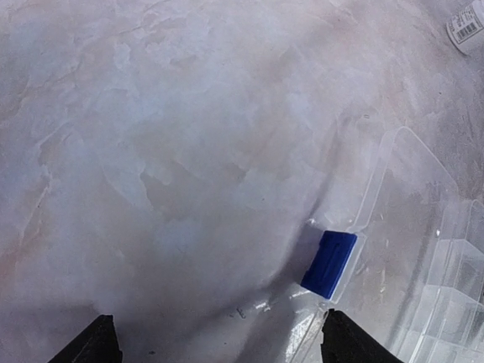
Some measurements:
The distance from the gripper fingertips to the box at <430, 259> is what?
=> 11.8 centimetres
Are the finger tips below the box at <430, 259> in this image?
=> yes
